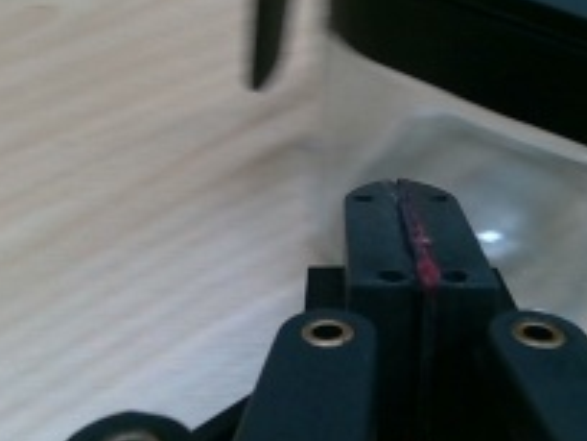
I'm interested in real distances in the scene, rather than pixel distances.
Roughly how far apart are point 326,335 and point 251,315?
2.97 inches

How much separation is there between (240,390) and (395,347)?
6.5cm

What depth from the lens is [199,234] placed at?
164mm

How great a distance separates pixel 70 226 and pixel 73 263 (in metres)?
0.01

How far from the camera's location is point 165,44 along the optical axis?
216mm

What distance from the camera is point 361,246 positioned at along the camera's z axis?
90 millimetres

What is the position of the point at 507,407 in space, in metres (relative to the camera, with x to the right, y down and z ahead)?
(0.023, 0.020, 0.066)

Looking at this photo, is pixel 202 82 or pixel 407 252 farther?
pixel 202 82

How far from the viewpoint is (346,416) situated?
0.193ft

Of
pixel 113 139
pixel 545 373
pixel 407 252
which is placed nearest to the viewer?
pixel 545 373

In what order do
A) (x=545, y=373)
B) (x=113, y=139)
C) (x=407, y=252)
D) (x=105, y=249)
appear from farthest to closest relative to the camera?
(x=113, y=139), (x=105, y=249), (x=407, y=252), (x=545, y=373)

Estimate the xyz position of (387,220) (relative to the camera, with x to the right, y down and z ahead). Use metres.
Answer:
(0.015, 0.000, 0.101)

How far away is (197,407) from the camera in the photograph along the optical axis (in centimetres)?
13.5

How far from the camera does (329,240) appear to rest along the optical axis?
0.16 metres

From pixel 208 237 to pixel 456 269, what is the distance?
3.61 inches

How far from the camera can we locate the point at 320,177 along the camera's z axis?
0.18 m

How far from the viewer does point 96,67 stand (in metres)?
0.21

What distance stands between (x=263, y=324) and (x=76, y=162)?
7.6 centimetres

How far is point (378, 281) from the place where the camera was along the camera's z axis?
0.264 ft

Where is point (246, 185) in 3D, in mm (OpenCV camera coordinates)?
(-13, -10, 174)

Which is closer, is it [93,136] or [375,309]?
[375,309]

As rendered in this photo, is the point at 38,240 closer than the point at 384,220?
No
